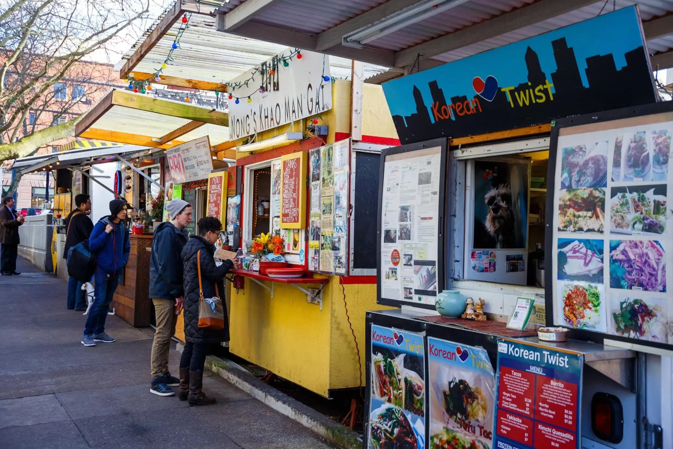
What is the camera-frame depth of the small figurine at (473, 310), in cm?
403.9
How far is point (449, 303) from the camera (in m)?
4.06
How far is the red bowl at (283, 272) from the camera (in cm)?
604.3
